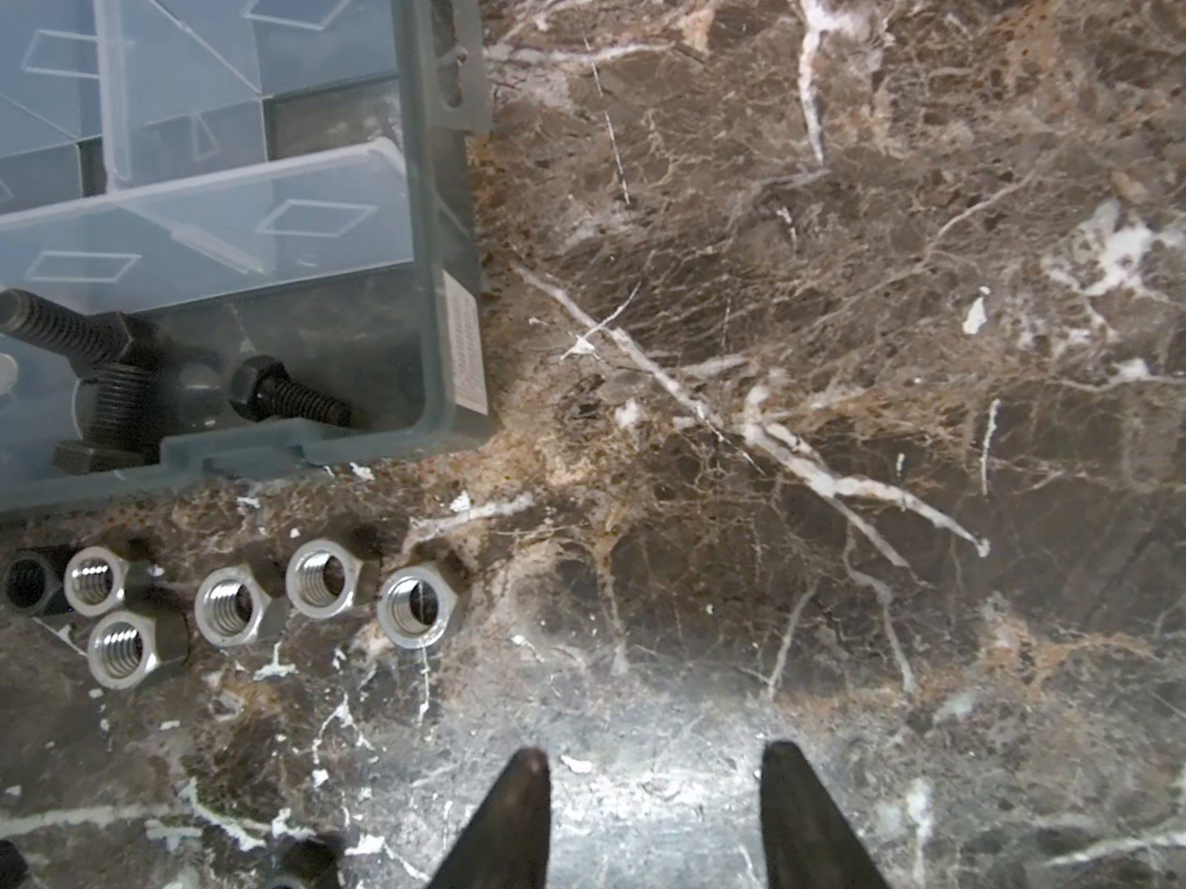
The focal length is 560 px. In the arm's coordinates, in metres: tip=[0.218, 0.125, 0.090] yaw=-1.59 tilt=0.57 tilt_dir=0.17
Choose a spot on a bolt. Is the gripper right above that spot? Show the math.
Bolt: pixel (266, 392)
Where the gripper would land: (684, 655)
Offset right in the image ≈ -0.130 m
Offset up in the image ≈ 0.078 m
Image right, in the arm's axes = (cos(yaw), sin(yaw)) = (cos(-1.59), sin(-1.59)) = (-0.019, -1.000)
Image up, in the arm's axes = (-sin(yaw), cos(yaw)) = (1.000, -0.019)
Move = offset right × image right + offset up × image up = -0.130 × (-0.019, -1.000) + 0.078 × (1.000, -0.019) = (0.080, 0.129) m
Target = tip + move = (0.218, 0.125) + (0.080, 0.129) = (0.298, 0.254) m
Length of the move = √(0.080² + 0.129²) = 0.152 m
Lined up (within 0.02 m)? 0.152 ≥ 0.02, so no
